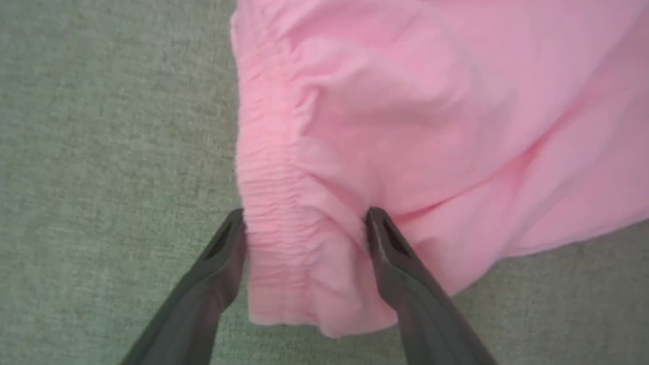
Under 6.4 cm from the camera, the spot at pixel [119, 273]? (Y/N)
N
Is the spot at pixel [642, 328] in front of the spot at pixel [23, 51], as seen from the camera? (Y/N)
N
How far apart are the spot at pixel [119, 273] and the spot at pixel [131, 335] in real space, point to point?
approx. 2.3 cm
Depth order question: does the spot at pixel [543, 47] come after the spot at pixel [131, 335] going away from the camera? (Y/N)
Y
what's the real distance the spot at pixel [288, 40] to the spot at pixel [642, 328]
approx. 22.2 cm
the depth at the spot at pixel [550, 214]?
approx. 13.1 cm
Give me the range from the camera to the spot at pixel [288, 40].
approx. 10.6 cm
